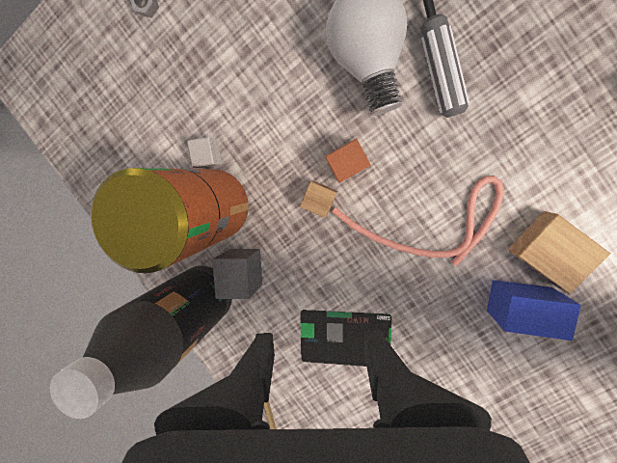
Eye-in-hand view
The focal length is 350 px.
<question>Looking at this frame, how far are the fingertips from the block at (237,273) in cm? Tell me briefly.</question>
<answer>Something like 16.1 centimeters.</answer>
<question>Distance of the card at (339,336) from the gripper fingertips in cm? Tell me briefly.</question>
<answer>Distance is 19.3 centimeters.</answer>
<question>left/right distance from the fingertips to the surface at (432,223)
Report lengths in cm. Tell me briefly.</question>
<answer>Best guess: 10.2 centimeters right.</answer>
